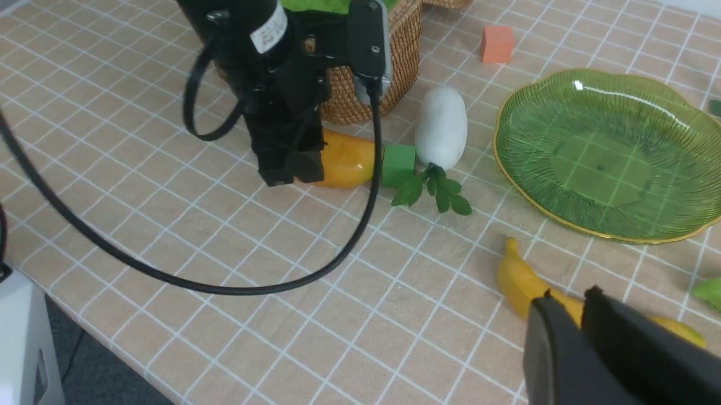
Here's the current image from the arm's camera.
Of the surface at (27, 21) and the surface at (678, 285), the one farther from the camera is the surface at (27, 21).
The vector from the green cube at (399, 164) to the surface at (255, 103) has a length of 22.6 centimetres.
The depth at the surface at (669, 37) is 72.6 centimetres.
Between the green cube at (399, 164) and the surface at (255, 103), the nearer to the camera turns out to be the surface at (255, 103).
The depth at the surface at (221, 333) is 48.4 centimetres.
The z-distance from the camera to the surface at (405, 24) is 57.9 centimetres.
From where the picture was taken, the surface at (493, 203) is about 56.1 centimetres away.
